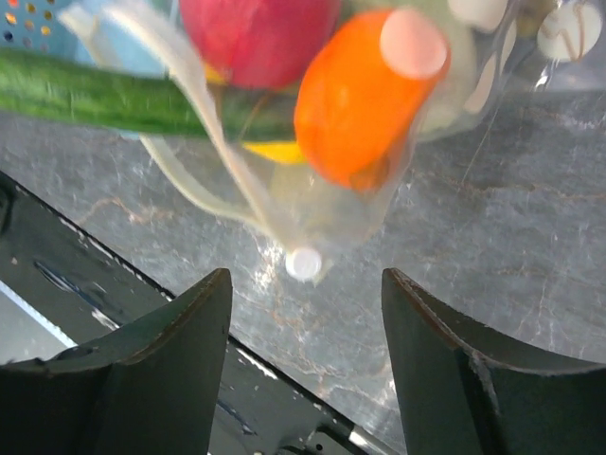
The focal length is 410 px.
How far is the point at (x=339, y=317) from where the picture was taken?
0.336 metres.

Please tell me the depth of the point at (x=283, y=321) as seen from the camera.
That's 0.356 metres.

What's the 3D distance the point at (x=283, y=321) to the point at (x=194, y=323)?
Around 0.262 metres.

